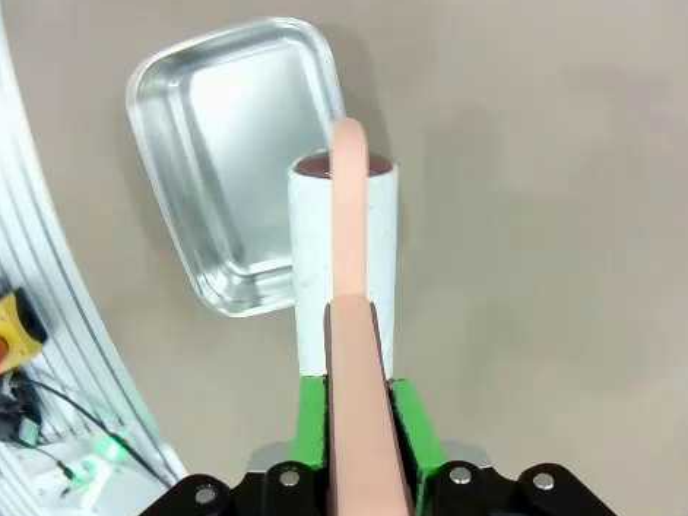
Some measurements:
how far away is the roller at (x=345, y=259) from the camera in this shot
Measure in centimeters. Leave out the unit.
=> 18
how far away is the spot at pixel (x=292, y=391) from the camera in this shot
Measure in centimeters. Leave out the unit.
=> 45
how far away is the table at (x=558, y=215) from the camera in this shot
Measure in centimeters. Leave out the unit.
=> 40
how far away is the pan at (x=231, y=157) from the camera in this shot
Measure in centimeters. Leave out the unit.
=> 38
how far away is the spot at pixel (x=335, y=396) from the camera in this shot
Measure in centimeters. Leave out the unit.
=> 13
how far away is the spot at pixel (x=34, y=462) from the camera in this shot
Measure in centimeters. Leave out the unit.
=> 67
